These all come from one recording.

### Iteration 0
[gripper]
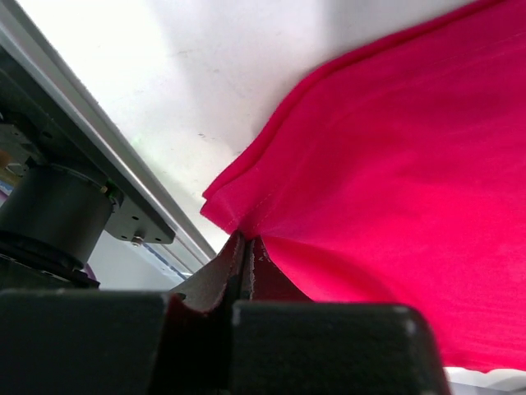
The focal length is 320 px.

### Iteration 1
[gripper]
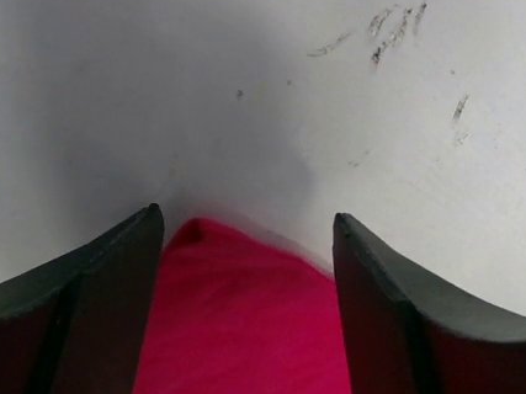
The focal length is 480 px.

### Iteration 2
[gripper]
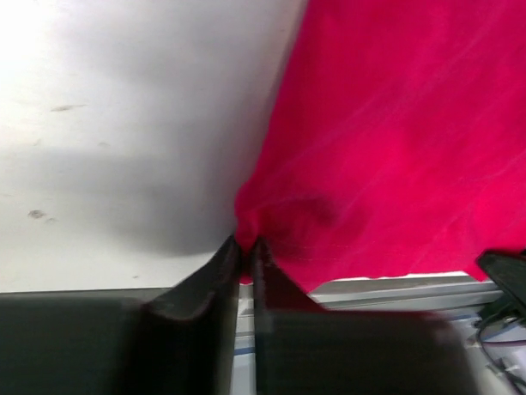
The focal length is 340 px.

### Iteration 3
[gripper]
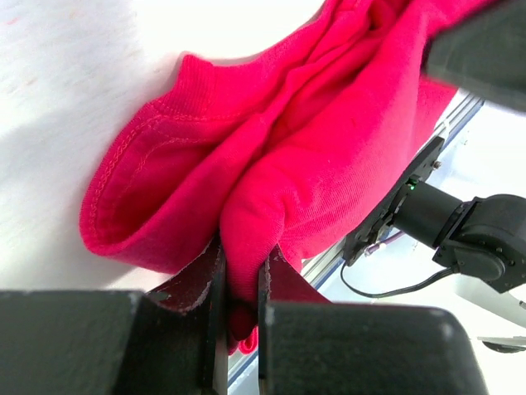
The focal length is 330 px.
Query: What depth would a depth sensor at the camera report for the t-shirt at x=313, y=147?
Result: 5.2 inches
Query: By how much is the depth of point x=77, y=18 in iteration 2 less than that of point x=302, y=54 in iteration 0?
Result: 2.3 inches
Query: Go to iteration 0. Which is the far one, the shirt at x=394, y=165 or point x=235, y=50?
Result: the shirt at x=394, y=165
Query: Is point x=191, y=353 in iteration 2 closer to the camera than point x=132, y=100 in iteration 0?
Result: yes
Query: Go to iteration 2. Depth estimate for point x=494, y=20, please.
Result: 4.0 inches
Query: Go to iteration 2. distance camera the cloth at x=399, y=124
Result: 4.8 inches
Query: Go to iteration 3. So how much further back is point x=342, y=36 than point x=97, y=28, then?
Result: 2.5 inches
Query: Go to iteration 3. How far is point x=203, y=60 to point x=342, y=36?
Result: 3.0 inches
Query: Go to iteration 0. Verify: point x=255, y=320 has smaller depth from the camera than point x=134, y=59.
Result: yes
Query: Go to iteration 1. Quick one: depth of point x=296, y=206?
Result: 6.9 inches
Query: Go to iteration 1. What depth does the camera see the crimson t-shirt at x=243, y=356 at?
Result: 8.0 inches
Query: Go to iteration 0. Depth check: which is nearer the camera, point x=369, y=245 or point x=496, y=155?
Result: point x=496, y=155
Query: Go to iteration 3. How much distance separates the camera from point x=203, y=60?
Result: 4.3 inches
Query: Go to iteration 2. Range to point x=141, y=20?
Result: 3.2 inches
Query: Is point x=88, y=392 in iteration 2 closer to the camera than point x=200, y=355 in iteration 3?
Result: yes
